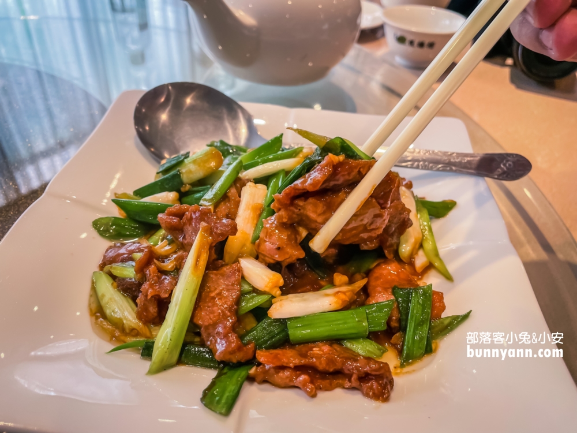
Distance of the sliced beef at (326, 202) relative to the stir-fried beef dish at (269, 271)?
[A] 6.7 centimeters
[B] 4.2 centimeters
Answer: [B] 4.2 centimeters
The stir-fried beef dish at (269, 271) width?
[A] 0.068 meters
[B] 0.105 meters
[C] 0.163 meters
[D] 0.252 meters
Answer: [C] 0.163 meters
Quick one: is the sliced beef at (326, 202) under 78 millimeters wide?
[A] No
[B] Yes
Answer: [B] Yes
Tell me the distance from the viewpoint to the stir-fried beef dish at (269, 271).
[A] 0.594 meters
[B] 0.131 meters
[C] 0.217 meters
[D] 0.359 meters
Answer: [C] 0.217 meters
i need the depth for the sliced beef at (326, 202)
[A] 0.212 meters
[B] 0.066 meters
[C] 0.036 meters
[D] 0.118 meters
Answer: [A] 0.212 meters
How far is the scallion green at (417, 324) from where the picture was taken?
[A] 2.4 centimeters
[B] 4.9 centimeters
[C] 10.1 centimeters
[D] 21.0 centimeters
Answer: [D] 21.0 centimeters
